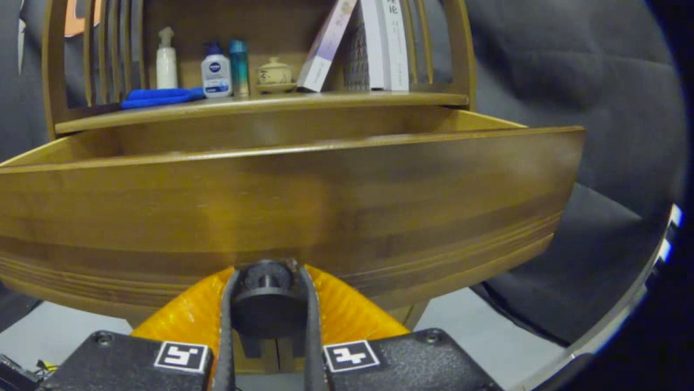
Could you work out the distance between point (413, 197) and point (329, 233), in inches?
2.3 inches
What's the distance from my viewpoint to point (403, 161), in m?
0.163 meters
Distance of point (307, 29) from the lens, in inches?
21.2 inches
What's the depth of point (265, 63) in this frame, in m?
0.546 meters
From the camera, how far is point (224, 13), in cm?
46.1 centimeters
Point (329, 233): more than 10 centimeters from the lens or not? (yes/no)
Yes
